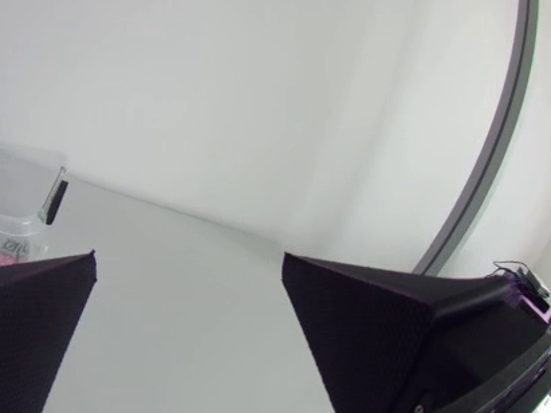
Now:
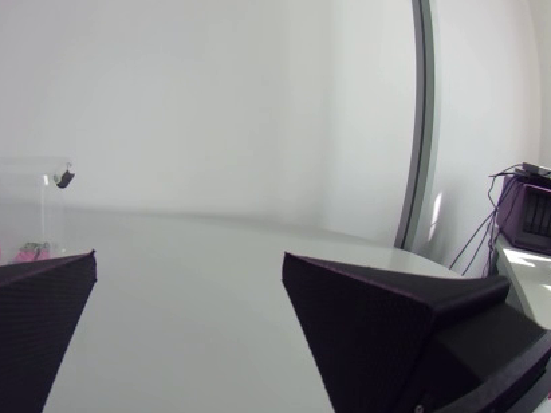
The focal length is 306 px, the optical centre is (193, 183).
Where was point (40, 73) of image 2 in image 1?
[59, 15]
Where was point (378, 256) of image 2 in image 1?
hidden
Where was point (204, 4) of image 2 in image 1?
out of view
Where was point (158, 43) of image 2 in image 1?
[208, 15]
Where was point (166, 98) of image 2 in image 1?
[200, 83]
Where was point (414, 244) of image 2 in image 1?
hidden
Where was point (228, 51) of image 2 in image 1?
[288, 50]
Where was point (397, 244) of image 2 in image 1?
hidden
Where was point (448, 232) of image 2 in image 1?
hidden
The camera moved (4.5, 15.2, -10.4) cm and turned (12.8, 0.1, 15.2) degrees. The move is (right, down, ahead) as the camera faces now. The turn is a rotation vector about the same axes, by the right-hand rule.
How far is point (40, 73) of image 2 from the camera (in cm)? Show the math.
Same point in image 1: (59, 15)
Lens distortion: too large to triangulate
Depth ≈ 74.3 cm
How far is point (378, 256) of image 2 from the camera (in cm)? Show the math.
Same point in image 1: hidden, so can't triangulate
Depth ≈ 55.9 cm
